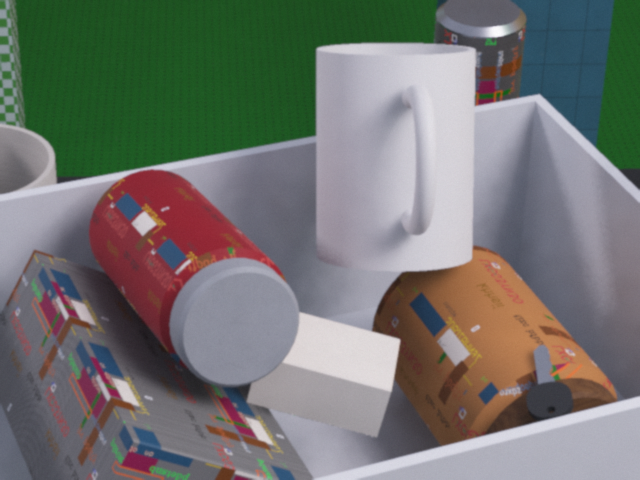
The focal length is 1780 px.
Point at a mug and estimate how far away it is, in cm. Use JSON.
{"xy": [395, 155], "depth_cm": 84.3}
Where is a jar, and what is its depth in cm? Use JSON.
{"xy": [194, 278], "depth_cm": 77.2}
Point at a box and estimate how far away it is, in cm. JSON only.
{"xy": [332, 376], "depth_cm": 81.3}
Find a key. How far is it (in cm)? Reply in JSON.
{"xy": [547, 391], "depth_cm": 81.7}
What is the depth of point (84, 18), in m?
3.42
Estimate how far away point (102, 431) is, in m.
0.75
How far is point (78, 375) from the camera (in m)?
0.79
